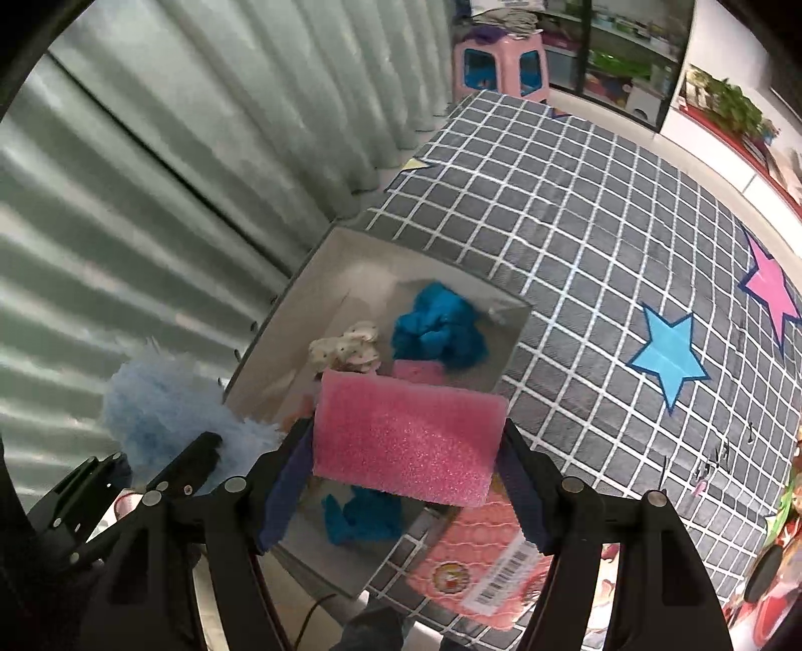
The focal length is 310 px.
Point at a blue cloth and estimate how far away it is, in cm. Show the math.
Location: (438, 328)
Edges: (399, 317), (482, 334)
Size in the image = √((482 - 399)² + (334 - 317)²) = 85 px
Physical size ≈ 8.2 cm
Depth = focal length · physical size / size in the image = 310 · 8.2 / 85 = 29.9 cm
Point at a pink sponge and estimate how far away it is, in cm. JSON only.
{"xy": [408, 441], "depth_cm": 10.2}
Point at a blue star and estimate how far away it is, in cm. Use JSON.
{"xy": [669, 356], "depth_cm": 26.0}
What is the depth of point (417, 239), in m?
0.363
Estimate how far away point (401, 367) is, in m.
0.261
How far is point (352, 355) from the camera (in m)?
0.286
